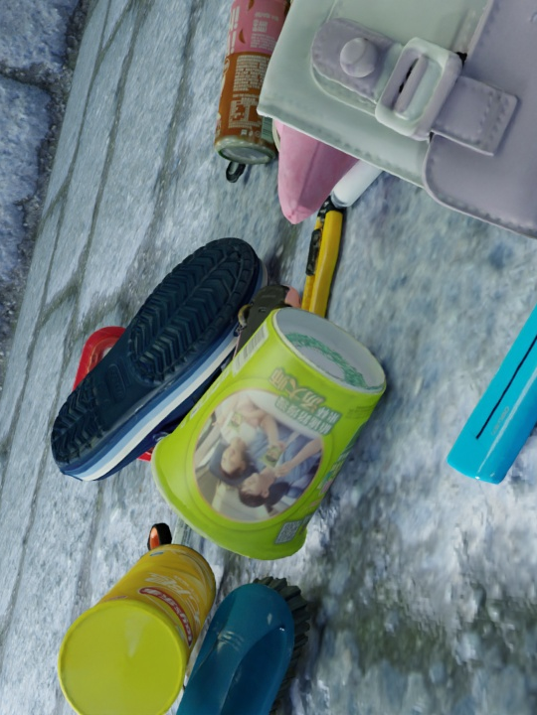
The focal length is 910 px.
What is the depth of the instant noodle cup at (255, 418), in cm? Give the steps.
Edge pixels: (323, 317), (205, 539)
True size ~ 15.1 cm
Size in the image = sqrt((323 - 205)**2 + (539 - 317)**2) = 251 px
Distance = focal length * true size / size in the image = 910 * 15.1 / 251 = 54.7 cm
